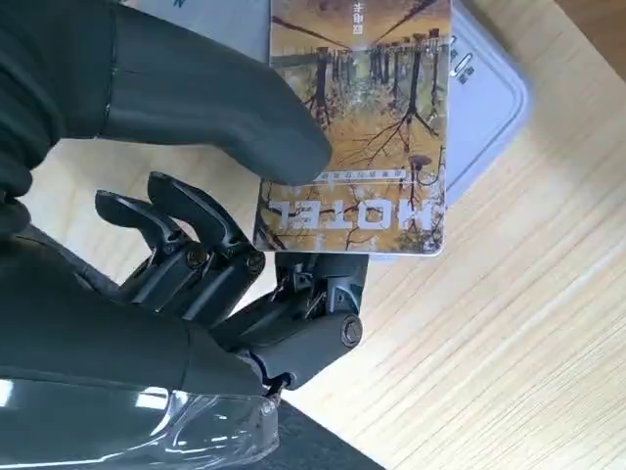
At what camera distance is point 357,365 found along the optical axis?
209mm

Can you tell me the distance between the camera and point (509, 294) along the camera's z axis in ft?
0.647

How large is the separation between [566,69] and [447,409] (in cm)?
17.1

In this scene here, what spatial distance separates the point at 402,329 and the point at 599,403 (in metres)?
0.124

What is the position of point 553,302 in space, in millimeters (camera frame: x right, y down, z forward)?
(116, 32, 200)

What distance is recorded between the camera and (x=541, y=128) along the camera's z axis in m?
0.172

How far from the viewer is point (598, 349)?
0.211m

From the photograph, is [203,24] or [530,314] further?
[530,314]

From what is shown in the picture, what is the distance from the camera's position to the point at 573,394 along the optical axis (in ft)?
0.727

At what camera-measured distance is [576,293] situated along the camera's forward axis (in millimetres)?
199

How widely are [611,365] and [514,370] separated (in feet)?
0.173

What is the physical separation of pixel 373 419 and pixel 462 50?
0.589 ft

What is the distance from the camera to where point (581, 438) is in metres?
0.233

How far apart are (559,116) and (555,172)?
0.024 meters

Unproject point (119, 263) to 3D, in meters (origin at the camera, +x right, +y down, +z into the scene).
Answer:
(-0.087, 0.013, 0.193)

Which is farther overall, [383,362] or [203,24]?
[383,362]

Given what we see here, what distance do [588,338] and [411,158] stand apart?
16.3 centimetres

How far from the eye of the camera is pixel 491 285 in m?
0.195

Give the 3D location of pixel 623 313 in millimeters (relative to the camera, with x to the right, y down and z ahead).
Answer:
(154, 39, 204)

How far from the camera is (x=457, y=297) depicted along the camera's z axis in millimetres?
197
